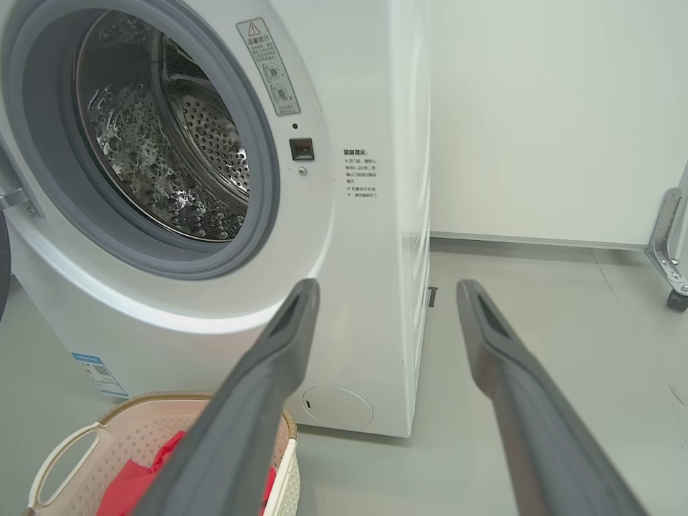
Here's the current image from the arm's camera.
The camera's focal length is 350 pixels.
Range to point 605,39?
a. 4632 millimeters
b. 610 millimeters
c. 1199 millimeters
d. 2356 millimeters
b
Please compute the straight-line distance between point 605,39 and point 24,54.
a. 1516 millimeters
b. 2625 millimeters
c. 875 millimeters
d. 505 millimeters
c
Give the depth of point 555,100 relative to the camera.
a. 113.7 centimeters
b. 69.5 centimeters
b
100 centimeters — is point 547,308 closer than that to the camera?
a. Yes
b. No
a
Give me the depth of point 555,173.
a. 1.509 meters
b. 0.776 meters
b
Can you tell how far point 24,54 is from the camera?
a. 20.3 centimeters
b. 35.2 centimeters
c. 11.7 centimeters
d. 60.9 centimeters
b
